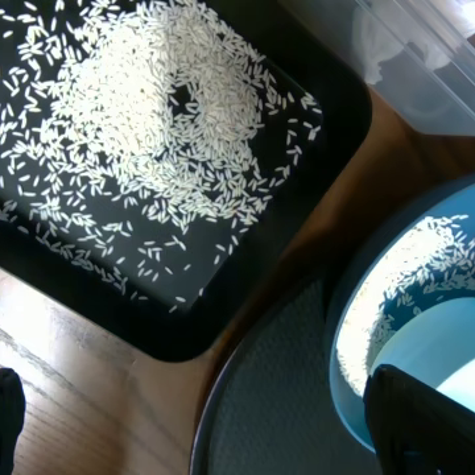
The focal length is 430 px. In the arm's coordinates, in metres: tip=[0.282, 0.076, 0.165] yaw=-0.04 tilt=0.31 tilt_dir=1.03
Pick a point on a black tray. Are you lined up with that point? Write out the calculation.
Black tray: at (173, 335)
Spot straight below the gripper: (151, 239)
Error right in the picture ≈ 0.013 m
Error up in the picture ≈ -0.061 m
Picture right, in the arm's axes = (cos(yaw), sin(yaw)) = (cos(-0.04), sin(-0.04)) = (0.999, -0.040)
Picture up, in the arm's axes = (-sin(yaw), cos(yaw)) = (0.040, 0.999)
Move = error right · picture right + error up · picture up = 0.013 · (0.999, -0.040) + (-0.061) · (0.040, 0.999) = (0.011, -0.061) m
Target = tip + move = (0.282, 0.076) + (0.011, -0.061) = (0.293, 0.015) m
Length of the move = √(0.011² + (-0.061)²) = 0.062 m
Lined up (within 0.02 m)? 0.062 ≥ 0.02, so no
